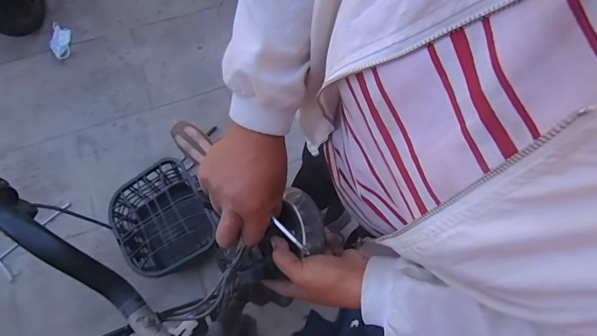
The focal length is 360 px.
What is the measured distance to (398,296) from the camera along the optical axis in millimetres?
327

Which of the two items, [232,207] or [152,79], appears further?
[152,79]

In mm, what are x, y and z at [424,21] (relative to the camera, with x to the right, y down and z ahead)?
(68, -79, 196)

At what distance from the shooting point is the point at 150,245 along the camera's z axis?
42.03 inches

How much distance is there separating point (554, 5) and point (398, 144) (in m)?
0.107

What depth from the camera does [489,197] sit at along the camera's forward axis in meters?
0.194

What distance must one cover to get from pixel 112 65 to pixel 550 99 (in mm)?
1670

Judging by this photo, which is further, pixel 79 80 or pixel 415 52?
pixel 79 80

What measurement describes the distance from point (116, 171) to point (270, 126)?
120.6cm

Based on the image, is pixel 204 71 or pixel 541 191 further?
pixel 204 71

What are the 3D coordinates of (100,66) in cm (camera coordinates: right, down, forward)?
(-82.8, -42.4, 151.6)

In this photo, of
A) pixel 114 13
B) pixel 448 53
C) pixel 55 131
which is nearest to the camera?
pixel 448 53

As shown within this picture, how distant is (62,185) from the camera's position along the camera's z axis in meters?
1.313

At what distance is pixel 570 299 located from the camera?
186mm

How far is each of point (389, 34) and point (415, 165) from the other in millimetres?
81

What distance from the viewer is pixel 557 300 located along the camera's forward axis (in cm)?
19.2

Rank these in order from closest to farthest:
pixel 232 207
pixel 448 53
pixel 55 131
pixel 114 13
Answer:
pixel 448 53, pixel 232 207, pixel 55 131, pixel 114 13

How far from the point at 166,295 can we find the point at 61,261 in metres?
0.983

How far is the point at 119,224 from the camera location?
44.85 inches

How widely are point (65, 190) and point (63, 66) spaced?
574mm

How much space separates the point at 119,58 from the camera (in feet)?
5.012

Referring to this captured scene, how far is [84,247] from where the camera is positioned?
1.307 meters

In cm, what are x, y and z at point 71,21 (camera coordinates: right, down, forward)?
(-98.5, -63.3, 157.1)
